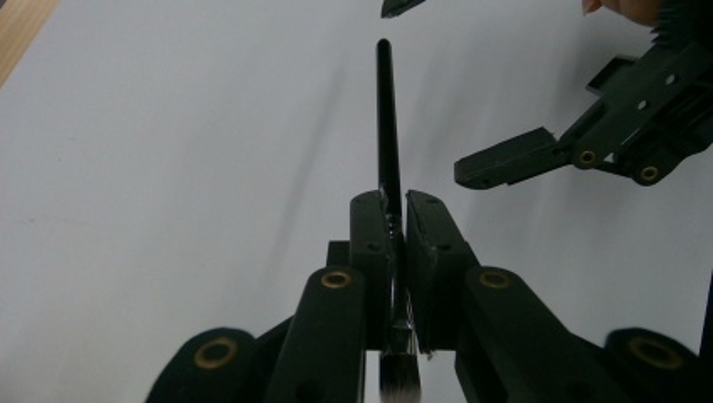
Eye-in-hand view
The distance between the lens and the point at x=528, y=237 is 20.3cm.
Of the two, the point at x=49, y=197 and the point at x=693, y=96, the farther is the point at x=49, y=197.
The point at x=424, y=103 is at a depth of 23.6cm.
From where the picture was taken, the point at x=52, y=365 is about 22.5cm away.
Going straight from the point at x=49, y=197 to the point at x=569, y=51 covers 37.0cm.
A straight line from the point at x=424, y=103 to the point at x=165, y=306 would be 20.8cm long.
